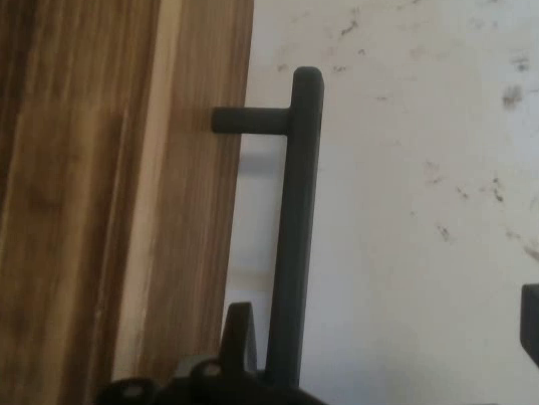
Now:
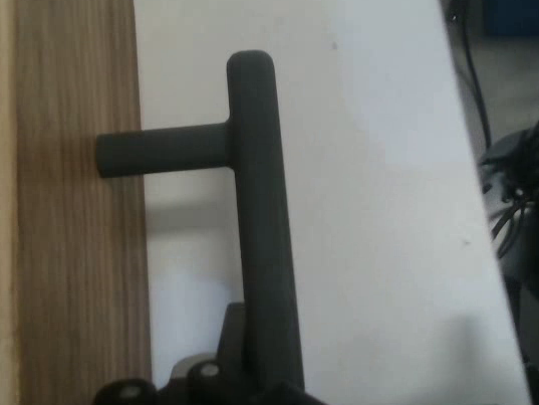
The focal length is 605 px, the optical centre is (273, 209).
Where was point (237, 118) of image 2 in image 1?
moved
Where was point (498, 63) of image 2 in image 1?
out of view
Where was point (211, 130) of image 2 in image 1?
moved
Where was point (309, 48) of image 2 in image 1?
out of view
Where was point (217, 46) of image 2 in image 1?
out of view
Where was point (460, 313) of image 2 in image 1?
out of view
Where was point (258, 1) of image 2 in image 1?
out of view
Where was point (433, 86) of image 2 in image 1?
out of view
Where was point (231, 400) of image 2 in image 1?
on the gripper
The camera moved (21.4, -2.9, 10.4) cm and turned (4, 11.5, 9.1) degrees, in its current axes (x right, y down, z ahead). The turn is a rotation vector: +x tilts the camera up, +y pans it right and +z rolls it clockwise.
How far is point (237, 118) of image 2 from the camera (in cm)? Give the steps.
Match in image 1: it moved, so can't triangulate
Estimated depth ~ 16.2 cm
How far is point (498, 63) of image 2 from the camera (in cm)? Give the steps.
Match in image 1: out of view, so can't triangulate
Estimated depth ~ 82.7 cm
